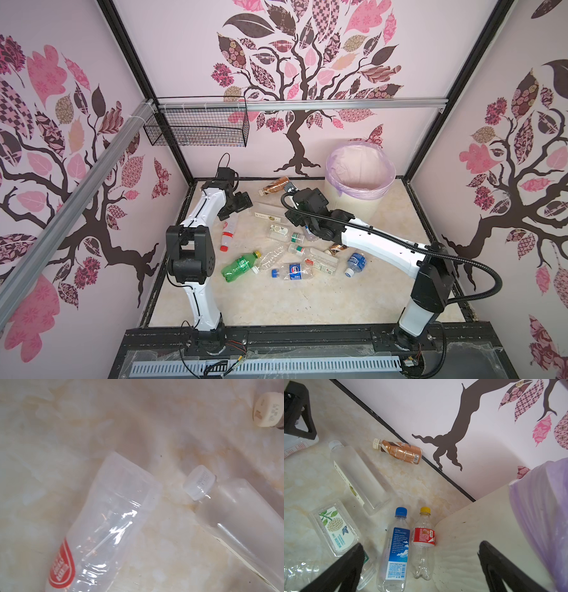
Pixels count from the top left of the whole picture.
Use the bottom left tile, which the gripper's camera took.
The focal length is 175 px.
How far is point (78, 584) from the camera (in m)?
0.143
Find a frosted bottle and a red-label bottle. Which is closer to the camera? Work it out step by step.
Frosted bottle: at (261, 544), depth ≈ 17.5 cm
Red-label bottle: at (104, 536), depth ≈ 14.3 cm
Depths: 14.3 < 17.5
Closer to the camera: red-label bottle
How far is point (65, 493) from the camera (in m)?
0.177
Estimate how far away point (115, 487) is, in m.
0.137
